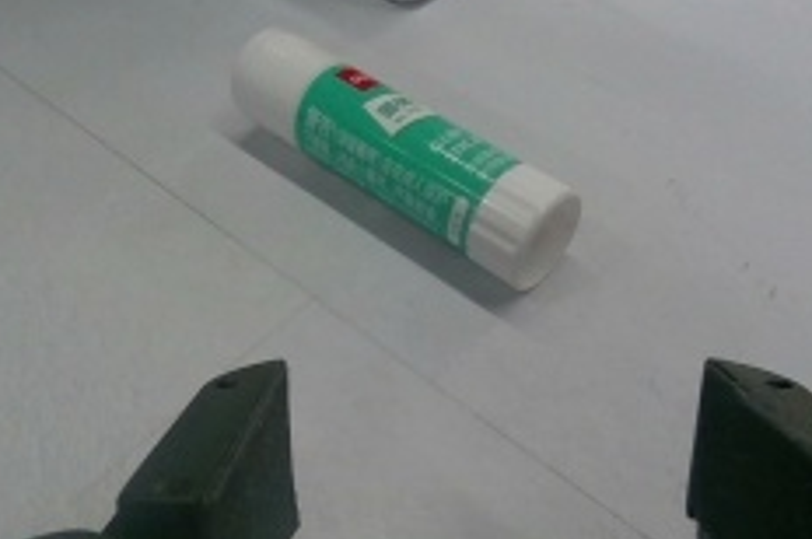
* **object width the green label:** 2.3 centimeters
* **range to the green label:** 17.3 centimeters
